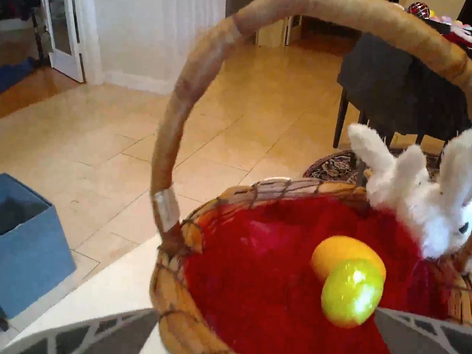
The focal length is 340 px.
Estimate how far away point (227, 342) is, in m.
0.20
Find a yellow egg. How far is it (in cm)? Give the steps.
Position in the image: (336, 250)
Edge pixels: (311, 258), (380, 258)
Size in the image = 380 - 311 = 69 px
Actual size ~ 4.9 cm
Distance from the camera = focal length * actual size / size in the image = 340 * 4.9 / 69 = 24.1 cm
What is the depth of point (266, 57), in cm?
416.2
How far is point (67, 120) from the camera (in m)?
2.39
